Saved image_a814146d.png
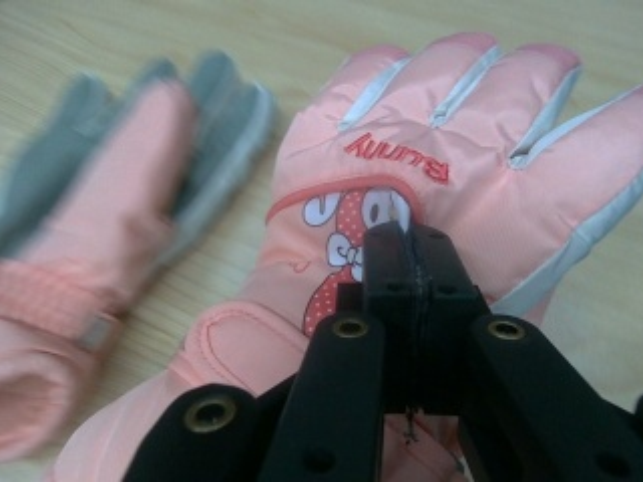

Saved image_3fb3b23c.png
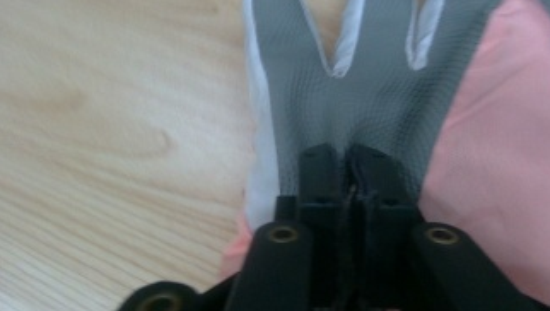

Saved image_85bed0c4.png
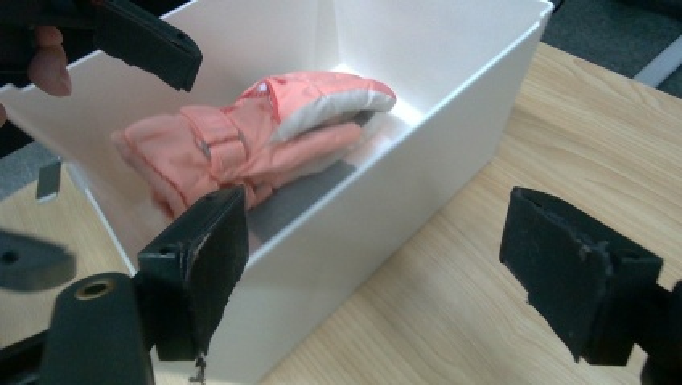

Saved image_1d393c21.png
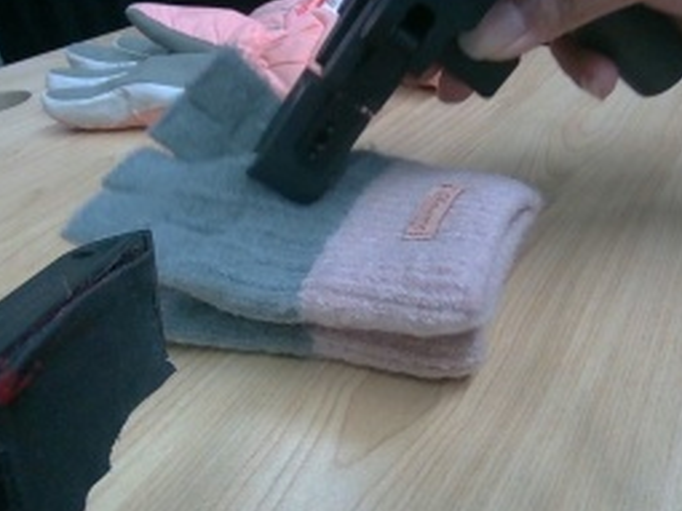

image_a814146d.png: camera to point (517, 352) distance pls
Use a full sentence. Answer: The range from the camera to point (517, 352) is 6.4 centimetres.
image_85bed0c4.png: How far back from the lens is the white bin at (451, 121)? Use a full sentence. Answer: Along the camera's viewing axis, the white bin at (451, 121) is 19.6 centimetres out.
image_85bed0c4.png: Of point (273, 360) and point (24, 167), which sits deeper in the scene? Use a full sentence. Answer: Seen from the camera, of point (273, 360) and point (24, 167) the further one is point (24, 167).
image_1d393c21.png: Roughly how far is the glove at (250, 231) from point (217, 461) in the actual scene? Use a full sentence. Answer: The distance from the glove at (250, 231) to point (217, 461) is 6.9 centimetres.
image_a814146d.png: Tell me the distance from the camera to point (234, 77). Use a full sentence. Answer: The image puts point (234, 77) at a depth of 24.5 centimetres.
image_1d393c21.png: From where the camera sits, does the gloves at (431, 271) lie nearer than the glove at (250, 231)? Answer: yes
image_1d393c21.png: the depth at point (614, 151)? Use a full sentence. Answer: Along the camera's viewing axis, point (614, 151) is 28.2 centimetres out.
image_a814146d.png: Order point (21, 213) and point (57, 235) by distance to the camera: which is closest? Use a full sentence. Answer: When point (21, 213) and point (57, 235) are compared by distance to the camera, the closer is point (57, 235).
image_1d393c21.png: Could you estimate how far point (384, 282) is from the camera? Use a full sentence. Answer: The z-distance from the camera to point (384, 282) is 16.4 centimetres.
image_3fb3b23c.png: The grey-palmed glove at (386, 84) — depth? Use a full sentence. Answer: Measured from the camera, the grey-palmed glove at (386, 84) is 12.8 centimetres away.
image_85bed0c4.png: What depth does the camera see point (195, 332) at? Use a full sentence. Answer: Relative to the camera, point (195, 332) sits at a depth of 6.6 centimetres.
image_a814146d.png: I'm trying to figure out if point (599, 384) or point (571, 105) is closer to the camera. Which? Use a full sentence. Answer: Of point (599, 384) and point (571, 105), the one in front from the camera's view is point (599, 384).
